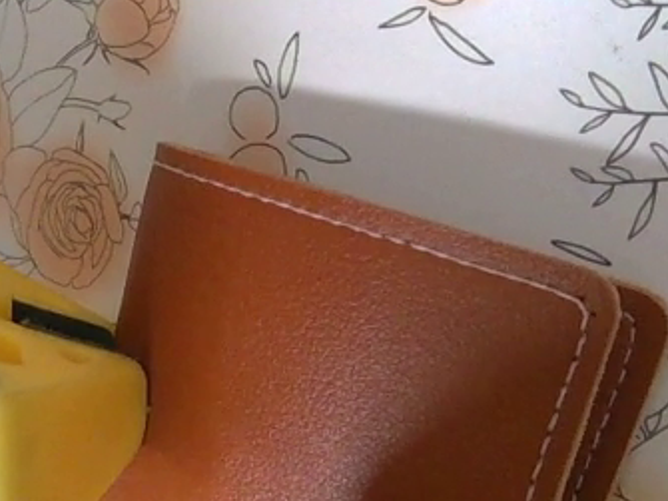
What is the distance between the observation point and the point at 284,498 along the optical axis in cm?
10.6

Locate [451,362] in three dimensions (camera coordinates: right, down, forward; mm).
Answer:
(14, 13, 92)

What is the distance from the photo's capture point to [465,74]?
11.2 cm

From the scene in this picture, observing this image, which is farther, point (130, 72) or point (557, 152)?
point (130, 72)

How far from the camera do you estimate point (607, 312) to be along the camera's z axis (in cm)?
8.4

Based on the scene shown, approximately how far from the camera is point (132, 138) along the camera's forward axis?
0.140m

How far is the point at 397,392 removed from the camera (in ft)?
0.315

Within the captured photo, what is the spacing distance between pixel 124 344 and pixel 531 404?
0.067m

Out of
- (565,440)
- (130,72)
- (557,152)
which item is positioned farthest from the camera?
(130,72)

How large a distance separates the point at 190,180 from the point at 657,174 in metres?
0.064

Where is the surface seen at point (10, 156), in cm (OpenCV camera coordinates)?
(-6.5, -1.9, 15.4)

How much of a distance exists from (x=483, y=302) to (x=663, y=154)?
0.032 metres

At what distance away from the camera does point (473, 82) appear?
0.112 metres

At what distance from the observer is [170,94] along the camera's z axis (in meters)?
0.136

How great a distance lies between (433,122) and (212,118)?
39 millimetres

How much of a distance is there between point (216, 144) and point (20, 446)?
6.1cm

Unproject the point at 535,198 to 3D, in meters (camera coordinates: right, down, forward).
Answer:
(0.027, -0.007, 0.108)

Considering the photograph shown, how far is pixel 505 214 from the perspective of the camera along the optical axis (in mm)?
109

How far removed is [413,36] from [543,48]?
0.061 ft

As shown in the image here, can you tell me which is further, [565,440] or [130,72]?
[130,72]

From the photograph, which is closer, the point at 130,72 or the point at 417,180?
the point at 417,180

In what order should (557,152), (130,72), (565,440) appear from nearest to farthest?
(565,440)
(557,152)
(130,72)

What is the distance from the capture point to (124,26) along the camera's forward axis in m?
0.140
